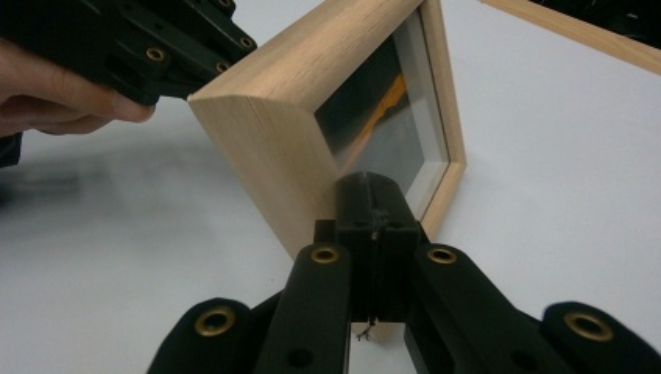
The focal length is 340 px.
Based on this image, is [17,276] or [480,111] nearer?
[17,276]

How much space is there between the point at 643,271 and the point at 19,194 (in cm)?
36.3

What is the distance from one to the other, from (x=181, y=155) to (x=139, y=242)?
0.227 feet

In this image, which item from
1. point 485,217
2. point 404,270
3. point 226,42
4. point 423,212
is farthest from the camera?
point 485,217

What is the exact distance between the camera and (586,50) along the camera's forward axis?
31.5 cm

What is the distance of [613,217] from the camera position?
0.195m

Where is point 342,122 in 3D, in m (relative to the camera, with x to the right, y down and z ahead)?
(0.004, -0.020, 0.105)

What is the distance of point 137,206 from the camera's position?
0.206 meters

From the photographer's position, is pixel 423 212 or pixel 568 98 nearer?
pixel 423 212

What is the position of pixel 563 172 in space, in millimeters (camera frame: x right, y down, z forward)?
(152, -9, 218)

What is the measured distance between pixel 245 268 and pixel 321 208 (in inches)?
3.92

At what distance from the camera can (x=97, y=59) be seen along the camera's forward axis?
0.382ft

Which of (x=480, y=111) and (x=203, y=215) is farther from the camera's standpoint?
(x=480, y=111)

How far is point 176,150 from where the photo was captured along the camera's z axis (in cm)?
23.7

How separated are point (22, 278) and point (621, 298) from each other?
1.000 ft

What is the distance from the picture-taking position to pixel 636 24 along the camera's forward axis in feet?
4.785

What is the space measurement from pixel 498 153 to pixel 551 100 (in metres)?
0.085

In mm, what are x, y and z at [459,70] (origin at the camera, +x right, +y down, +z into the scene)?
(113, -102, 297)

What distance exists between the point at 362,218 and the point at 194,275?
0.132 metres

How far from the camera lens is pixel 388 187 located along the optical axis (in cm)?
9.6

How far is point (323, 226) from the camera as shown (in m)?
0.090

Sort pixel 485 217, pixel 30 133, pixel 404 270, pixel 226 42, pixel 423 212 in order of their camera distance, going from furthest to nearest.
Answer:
pixel 30 133, pixel 485 217, pixel 423 212, pixel 226 42, pixel 404 270

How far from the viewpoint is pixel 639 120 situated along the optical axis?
0.249 metres
